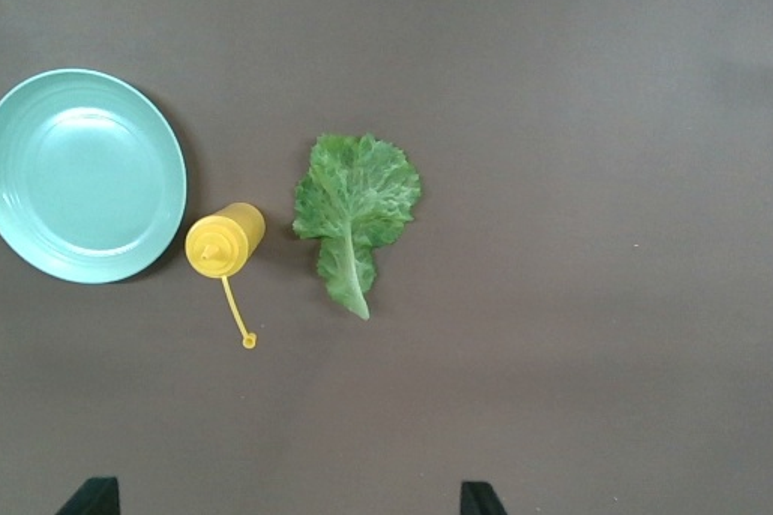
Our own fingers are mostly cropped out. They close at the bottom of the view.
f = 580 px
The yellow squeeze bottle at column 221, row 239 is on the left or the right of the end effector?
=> left
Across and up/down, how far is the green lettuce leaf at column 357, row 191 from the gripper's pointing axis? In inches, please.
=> 1.5 inches right, 4.0 inches up
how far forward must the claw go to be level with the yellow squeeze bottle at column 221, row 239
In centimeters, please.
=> 27.1 centimeters
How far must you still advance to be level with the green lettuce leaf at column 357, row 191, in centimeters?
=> 39.9 centimeters
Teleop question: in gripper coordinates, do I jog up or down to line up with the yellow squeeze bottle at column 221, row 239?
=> up
